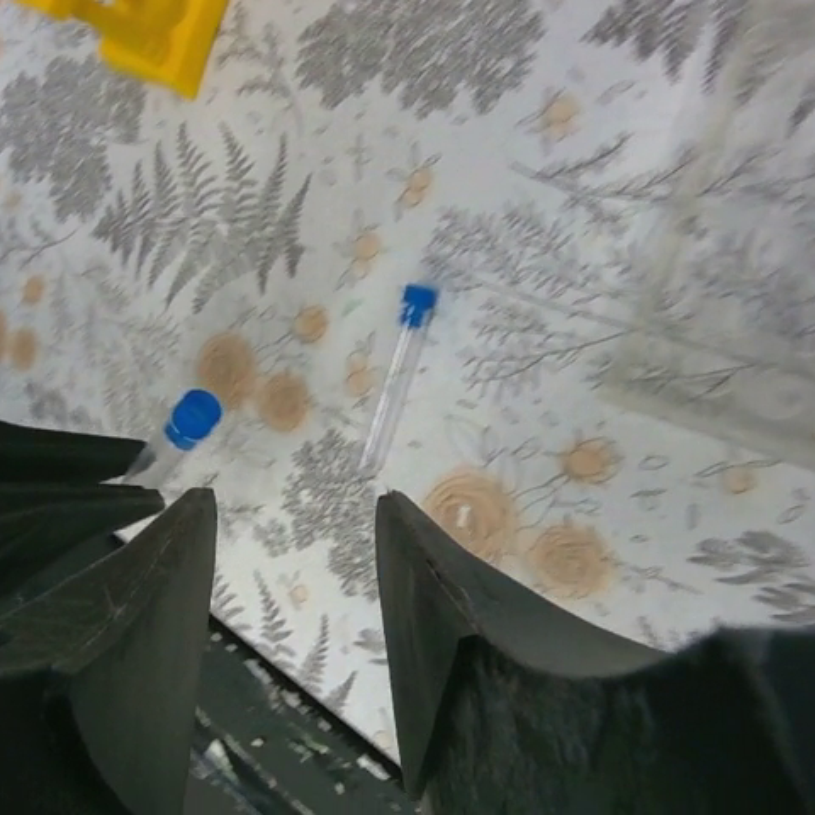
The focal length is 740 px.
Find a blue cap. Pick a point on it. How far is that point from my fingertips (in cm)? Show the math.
Where the fingertips would meet: at (295, 506), depth ≈ 14.9 cm
Blue cap: at (194, 420), depth ≈ 21.4 cm
Forward = object depth - fingertip depth = 21.4 - 14.9 = 6.5 cm
Right of the fingertips ≈ -3.0 cm
Down from the fingertips ≈ -1.7 cm
Straight-line distance = √(forward² + right² + down²) = √(6.5² + (-3.0)² + (-1.7)²) = 7.4 cm
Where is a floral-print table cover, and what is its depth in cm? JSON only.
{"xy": [124, 245], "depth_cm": 42.2}
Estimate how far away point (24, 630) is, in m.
0.075
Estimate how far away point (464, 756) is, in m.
0.070
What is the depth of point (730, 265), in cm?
24.4
